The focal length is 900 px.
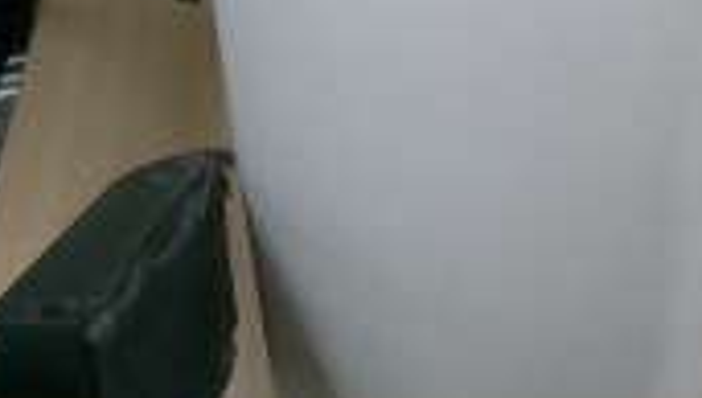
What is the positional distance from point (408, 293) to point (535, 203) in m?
0.017

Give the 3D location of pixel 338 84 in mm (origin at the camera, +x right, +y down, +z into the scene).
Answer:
(-1, -11, 88)

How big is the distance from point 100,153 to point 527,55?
0.785ft

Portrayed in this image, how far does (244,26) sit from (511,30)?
30 mm

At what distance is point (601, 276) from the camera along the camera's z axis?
8.8cm

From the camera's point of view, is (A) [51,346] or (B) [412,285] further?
(B) [412,285]

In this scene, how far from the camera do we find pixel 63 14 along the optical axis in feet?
1.147

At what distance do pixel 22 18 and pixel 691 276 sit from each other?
0.317 metres

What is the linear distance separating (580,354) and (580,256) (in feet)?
0.037

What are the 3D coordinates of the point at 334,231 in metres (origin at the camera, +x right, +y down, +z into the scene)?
(-0.001, 0.003, 0.095)

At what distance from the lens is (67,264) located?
0.077 meters

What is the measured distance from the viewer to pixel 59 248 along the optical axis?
81 mm

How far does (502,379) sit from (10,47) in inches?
12.19

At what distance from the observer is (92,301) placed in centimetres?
7.0

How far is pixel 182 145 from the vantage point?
0.292m

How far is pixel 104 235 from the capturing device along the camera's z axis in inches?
3.24

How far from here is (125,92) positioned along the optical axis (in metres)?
0.314

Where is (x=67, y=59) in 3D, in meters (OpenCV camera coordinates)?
(-0.101, -0.051, 0.332)

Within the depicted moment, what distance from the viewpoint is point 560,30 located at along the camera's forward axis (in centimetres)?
7.9

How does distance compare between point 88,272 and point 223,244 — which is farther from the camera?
point 223,244
